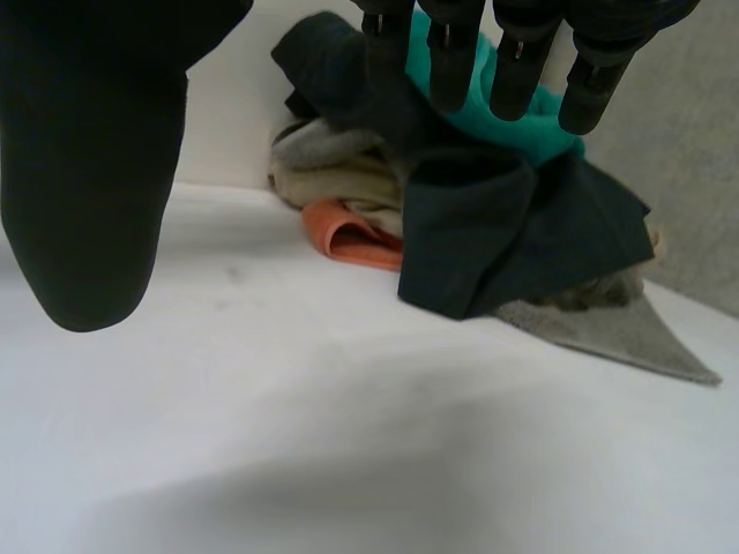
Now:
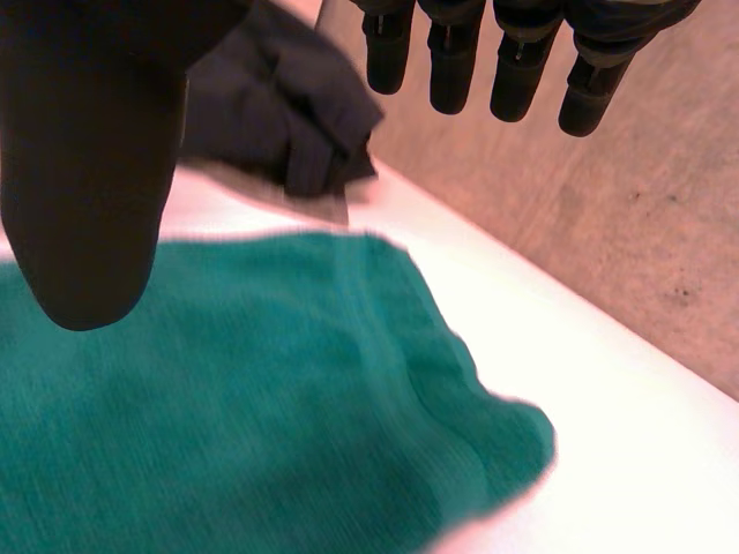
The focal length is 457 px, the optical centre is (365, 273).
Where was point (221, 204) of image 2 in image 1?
[540, 361]
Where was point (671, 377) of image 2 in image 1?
out of view
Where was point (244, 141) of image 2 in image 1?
[552, 262]
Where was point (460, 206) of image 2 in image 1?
out of view
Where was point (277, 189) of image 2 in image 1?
[594, 329]
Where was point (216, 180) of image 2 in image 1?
[509, 320]
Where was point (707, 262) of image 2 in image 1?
out of view
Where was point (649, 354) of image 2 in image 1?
out of view
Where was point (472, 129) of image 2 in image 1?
out of view
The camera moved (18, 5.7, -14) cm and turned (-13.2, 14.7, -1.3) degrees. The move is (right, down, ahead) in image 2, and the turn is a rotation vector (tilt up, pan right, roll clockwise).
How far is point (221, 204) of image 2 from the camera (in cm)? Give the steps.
In image 1: (540, 361)
Lens distortion: small
Corrected for the turn = (540, 361) rotated by (13.2, -14.7, 1.3) degrees = (412, 254)
Shift in x = 412 - 221 = 191 px
Pixels from centre = 412 - 365 = 47 px
Depth = (focal length * move right - pixels from centre * move ahead) / shift = (457 * 18 - 47 * (-14)) / 191 = (8226 - (-658)) / 191 = 8884 / 191 = 46.5 cm
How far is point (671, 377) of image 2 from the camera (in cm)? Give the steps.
In image 1: out of view, so can't triangulate
Estimated depth: about 53.0 cm
